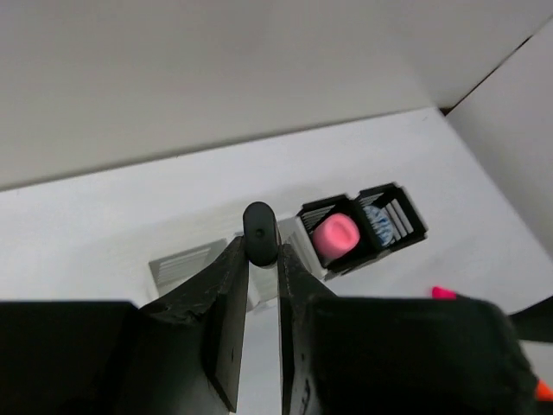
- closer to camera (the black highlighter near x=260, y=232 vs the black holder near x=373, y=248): black highlighter
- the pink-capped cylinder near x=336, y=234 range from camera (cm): 35.8
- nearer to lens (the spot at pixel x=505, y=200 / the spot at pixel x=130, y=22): spot at pixel x=130, y=22
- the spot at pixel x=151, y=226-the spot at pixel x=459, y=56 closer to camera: spot at pixel x=151, y=226
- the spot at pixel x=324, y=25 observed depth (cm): 38.4
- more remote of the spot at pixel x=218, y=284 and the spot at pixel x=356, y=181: spot at pixel x=356, y=181
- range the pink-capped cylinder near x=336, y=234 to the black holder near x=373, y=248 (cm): 6.5
